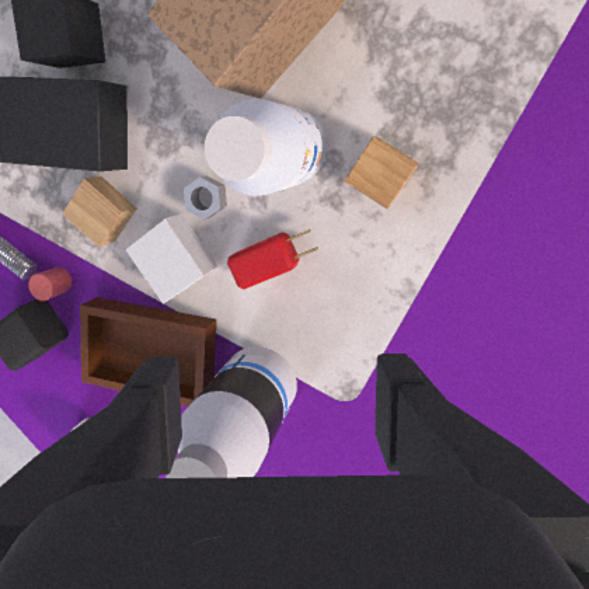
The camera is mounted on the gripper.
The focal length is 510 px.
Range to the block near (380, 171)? 29.2 cm
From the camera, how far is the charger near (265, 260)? 33.1 cm
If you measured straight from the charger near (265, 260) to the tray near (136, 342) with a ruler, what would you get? 14.0 cm
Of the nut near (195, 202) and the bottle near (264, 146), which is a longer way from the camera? The nut
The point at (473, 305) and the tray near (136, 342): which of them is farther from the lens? The tray near (136, 342)
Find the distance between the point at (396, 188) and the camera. 29.3 cm
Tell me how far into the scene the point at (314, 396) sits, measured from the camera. 37.9 cm
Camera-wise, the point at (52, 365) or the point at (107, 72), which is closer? The point at (107, 72)
